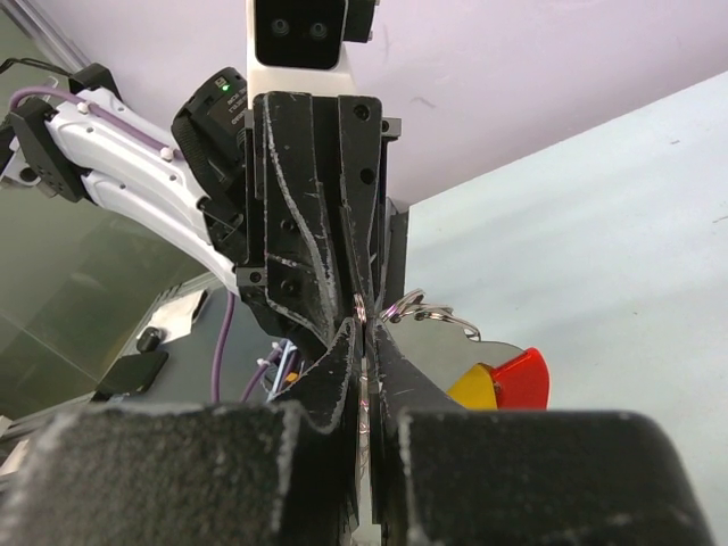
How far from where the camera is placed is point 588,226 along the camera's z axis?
451 mm

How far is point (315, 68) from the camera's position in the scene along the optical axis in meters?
0.22

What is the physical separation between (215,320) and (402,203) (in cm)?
36.5

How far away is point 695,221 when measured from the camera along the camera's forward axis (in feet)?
1.27

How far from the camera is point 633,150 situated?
0.50m

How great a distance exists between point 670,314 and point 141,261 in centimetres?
146.5

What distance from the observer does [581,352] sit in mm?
354

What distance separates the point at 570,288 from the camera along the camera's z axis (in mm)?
407

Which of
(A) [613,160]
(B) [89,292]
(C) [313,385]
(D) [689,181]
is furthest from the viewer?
(B) [89,292]

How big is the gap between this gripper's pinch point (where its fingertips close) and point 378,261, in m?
0.07

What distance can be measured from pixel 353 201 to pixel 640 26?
556mm

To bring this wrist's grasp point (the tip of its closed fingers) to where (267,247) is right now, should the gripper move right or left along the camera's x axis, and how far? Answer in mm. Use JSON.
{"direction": "left", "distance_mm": 47}

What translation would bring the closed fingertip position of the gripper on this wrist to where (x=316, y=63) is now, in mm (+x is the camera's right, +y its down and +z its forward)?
(-25, -123, 71)

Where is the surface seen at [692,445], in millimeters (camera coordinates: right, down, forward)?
(198, 104, 270)

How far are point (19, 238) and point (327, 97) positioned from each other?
149.7cm

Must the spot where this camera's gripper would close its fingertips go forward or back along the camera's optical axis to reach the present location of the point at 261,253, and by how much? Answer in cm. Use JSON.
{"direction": "forward", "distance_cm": 8.0}

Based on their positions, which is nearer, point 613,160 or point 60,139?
point 60,139

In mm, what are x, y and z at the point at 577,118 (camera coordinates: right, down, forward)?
(290, -218, 614)

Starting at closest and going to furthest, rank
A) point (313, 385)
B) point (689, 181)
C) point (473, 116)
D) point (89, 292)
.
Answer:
point (313, 385) → point (689, 181) → point (473, 116) → point (89, 292)

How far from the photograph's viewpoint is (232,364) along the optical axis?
615 mm

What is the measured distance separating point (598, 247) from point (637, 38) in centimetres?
31.4

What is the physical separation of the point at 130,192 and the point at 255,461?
46.4 cm

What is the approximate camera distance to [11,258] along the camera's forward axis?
4.301 feet

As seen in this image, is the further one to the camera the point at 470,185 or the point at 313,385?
the point at 470,185

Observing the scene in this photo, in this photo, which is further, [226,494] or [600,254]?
[600,254]

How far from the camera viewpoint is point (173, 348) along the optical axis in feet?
2.45

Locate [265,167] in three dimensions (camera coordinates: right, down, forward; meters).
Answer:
(-0.048, -0.050, 0.205)
